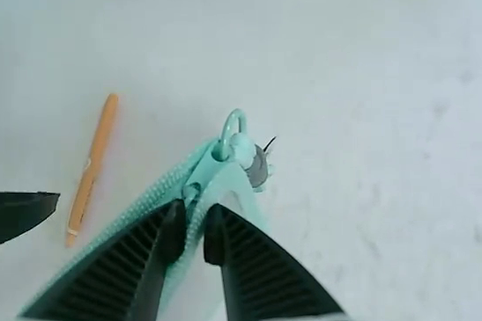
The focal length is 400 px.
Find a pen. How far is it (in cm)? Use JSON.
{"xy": [92, 170], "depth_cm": 33.9}
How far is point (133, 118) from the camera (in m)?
0.346
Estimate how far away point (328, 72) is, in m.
0.325
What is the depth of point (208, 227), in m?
0.132
